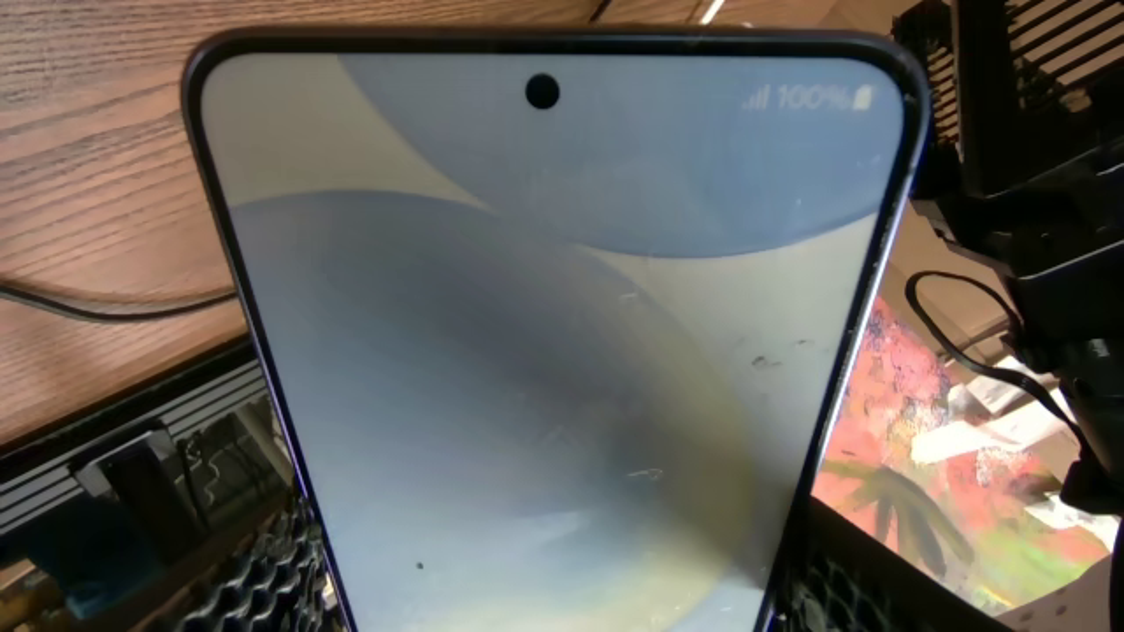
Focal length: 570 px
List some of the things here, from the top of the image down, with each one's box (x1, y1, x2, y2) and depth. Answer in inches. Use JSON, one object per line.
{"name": "black cable", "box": [0, 284, 237, 325], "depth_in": 8.7}
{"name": "colorful floral painting", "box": [813, 298, 1106, 614], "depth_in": 34.6}

